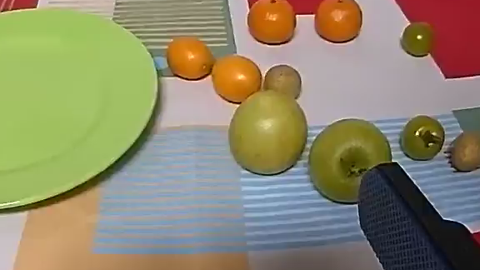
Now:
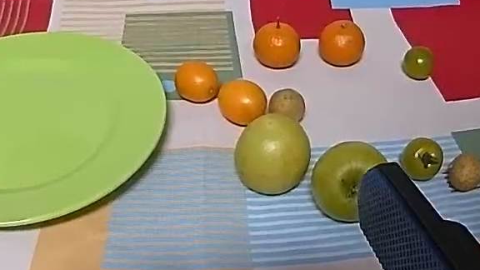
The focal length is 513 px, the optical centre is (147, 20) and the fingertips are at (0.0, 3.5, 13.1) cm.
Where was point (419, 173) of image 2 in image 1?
[420, 153]
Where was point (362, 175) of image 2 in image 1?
[362, 165]
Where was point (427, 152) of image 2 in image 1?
[428, 130]
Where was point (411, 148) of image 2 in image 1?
[411, 127]
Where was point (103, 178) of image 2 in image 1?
[94, 159]
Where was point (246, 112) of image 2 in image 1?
[240, 88]
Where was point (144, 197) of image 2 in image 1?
[136, 177]
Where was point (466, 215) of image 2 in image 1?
[468, 197]
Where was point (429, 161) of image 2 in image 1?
[430, 140]
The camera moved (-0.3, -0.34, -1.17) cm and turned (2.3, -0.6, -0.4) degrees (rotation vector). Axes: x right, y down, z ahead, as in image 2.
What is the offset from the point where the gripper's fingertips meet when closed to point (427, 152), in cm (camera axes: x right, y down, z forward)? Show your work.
Match in image 1: (428, 130)
Lens distortion: too large to triangulate
Estimated depth ≈ 29.6 cm
Right of the camera ≈ 18.6 cm
Down from the camera ≈ 8.7 cm
From the fingertips = (right, down, depth) − fingertips = (18.6, 8.7, 29.6) − (0.0, 3.5, 13.1) = (18.6, 5.2, 16.5) cm
Between the fingers? no
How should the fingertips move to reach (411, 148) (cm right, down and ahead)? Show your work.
Match in image 1: (411, 127)
Lens distortion: too large to triangulate
Estimated depth ≈ 30.4 cm
Right of the camera ≈ 17.7 cm
Down from the camera ≈ 8.6 cm
From the fingertips = (right, down, depth) − fingertips = (17.7, 8.6, 30.4) − (0.0, 3.5, 13.1) = (17.7, 5.1, 17.3) cm
Between the fingers? no
